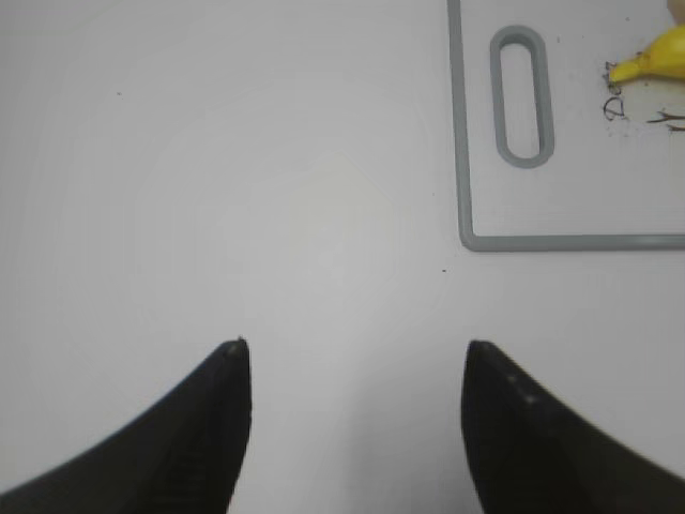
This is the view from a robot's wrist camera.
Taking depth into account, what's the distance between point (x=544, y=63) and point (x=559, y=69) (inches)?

0.4

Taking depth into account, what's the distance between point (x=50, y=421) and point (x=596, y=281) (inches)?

14.8

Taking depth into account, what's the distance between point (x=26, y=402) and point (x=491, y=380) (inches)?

14.5

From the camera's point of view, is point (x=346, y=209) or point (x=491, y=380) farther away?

point (x=346, y=209)

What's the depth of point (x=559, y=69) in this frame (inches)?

15.1

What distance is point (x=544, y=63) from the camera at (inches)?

15.1

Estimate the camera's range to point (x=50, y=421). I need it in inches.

14.0

